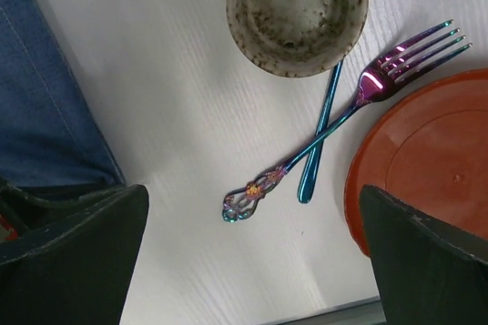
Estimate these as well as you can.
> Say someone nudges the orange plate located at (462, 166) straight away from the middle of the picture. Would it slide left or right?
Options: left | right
right
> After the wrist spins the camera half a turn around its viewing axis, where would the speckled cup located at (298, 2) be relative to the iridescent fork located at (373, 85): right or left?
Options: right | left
right
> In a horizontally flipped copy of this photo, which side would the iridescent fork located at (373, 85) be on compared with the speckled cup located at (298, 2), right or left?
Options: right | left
left
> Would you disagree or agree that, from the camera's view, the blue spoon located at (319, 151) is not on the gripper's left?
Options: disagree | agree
agree
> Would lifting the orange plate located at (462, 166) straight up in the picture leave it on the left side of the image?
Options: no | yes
no
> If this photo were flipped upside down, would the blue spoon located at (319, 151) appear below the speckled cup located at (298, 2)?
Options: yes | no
no
